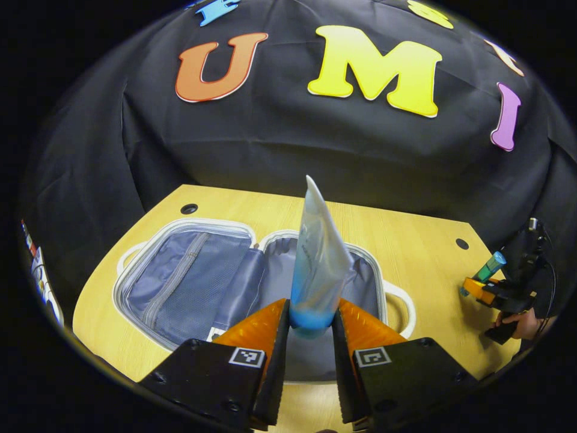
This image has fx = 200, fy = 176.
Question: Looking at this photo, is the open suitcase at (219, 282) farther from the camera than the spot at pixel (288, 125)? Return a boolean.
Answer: false

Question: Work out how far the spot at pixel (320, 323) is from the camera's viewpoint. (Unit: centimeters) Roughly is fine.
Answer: 11 cm

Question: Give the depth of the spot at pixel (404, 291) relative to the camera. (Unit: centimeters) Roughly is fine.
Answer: 25 cm

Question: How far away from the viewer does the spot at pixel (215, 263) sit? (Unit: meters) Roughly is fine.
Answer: 0.29 m

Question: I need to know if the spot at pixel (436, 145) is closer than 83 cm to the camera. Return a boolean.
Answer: true

